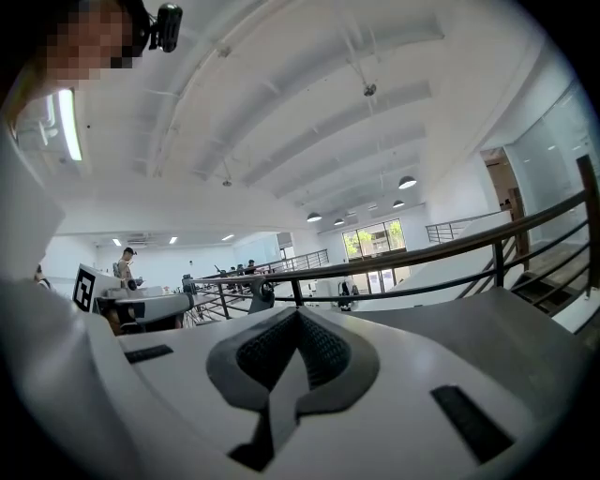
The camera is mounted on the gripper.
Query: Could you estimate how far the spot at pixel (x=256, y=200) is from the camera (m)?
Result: 5.090
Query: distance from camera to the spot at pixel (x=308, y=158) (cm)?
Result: 422.6
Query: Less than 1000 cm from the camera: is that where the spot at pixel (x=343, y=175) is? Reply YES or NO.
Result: YES
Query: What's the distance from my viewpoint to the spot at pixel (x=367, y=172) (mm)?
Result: 5016
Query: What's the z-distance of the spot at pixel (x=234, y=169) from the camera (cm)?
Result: 390.4
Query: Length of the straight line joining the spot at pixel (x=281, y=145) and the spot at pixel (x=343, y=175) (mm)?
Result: 2762
